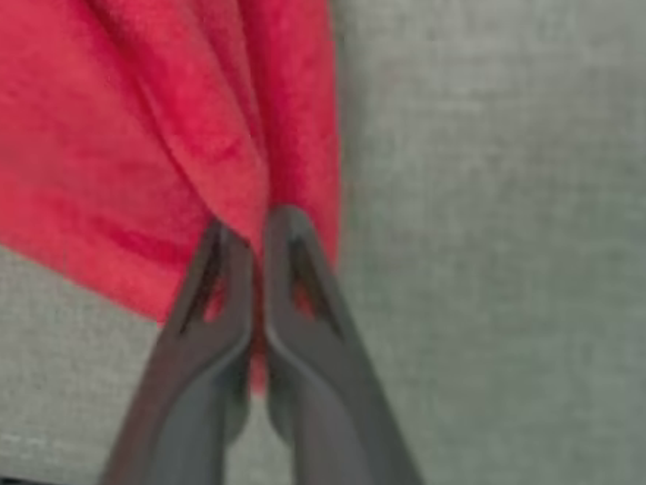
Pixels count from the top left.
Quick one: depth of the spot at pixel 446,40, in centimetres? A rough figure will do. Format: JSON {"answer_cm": 12}
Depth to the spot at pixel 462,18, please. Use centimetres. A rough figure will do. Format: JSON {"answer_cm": 12}
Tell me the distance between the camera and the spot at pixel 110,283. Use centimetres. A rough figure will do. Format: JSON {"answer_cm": 13}
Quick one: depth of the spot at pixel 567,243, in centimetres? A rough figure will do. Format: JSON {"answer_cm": 13}
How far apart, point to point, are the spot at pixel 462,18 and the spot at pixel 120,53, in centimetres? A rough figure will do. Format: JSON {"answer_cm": 6}
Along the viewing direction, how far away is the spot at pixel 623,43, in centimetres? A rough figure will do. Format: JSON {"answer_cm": 12}
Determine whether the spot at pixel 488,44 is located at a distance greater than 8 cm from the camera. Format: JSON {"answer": true}
